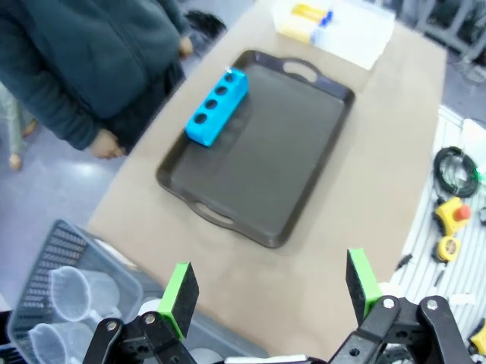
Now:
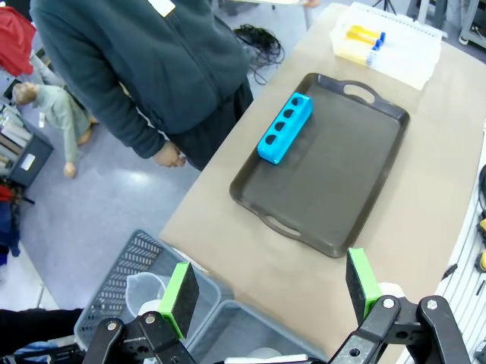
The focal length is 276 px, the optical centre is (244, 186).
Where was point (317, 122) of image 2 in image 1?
[253, 101]
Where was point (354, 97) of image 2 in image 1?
[294, 75]
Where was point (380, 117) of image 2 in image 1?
[323, 97]
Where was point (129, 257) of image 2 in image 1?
[54, 250]
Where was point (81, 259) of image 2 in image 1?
[28, 256]
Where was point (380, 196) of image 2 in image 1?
[322, 179]
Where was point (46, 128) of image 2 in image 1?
out of view
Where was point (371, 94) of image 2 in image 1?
[314, 72]
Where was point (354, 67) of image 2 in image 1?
[297, 45]
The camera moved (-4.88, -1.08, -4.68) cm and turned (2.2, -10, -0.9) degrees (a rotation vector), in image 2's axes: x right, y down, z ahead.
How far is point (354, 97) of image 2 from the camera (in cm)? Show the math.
Match in image 1: (294, 75)
Lens distortion: too large to triangulate
Depth ≈ 63.5 cm
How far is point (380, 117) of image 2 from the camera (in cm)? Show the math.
Match in image 1: (323, 97)
Lens distortion: too large to triangulate
Depth ≈ 60.1 cm
